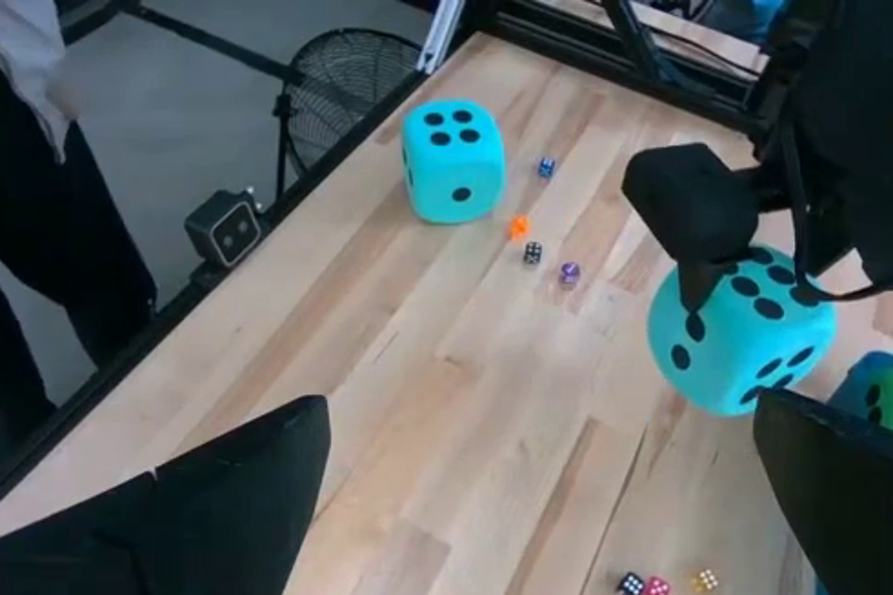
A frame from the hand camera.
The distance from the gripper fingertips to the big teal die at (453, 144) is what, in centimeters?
42.5
